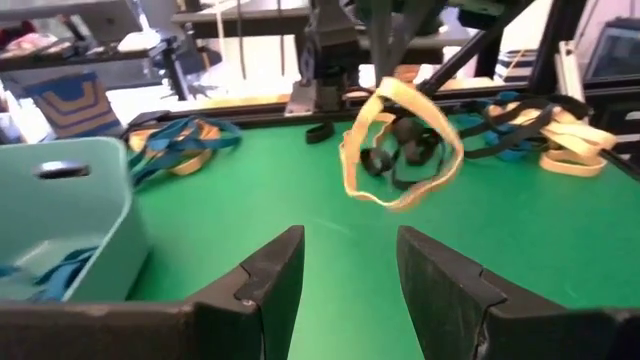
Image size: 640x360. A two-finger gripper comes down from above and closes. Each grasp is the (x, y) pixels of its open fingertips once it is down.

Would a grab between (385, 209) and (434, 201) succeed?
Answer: No

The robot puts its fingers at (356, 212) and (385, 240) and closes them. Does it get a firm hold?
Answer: No

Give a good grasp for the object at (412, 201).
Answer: [[410, 182], [437, 206]]

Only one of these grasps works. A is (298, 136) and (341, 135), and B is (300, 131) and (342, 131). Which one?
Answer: A

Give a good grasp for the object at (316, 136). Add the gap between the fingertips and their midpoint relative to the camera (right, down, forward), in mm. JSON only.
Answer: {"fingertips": [[296, 137], [344, 133]], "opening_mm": 76, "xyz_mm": [-4, -76, 523]}

